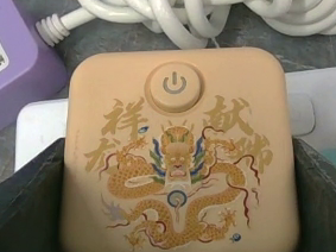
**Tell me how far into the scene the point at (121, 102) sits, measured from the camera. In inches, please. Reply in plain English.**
The distance from the camera to the point at (121, 102) is 5.1 in.

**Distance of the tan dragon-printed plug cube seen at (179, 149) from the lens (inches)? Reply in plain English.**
The distance from the camera to the tan dragon-printed plug cube seen at (179, 149) is 4.8 in.

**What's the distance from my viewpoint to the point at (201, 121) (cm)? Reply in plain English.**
Relative to the camera, the point at (201, 121) sits at a depth of 12.5 cm.

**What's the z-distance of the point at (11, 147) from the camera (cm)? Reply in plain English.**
Along the camera's viewing axis, the point at (11, 147) is 24.8 cm out.

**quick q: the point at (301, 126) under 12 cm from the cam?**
no

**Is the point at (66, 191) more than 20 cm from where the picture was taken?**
no

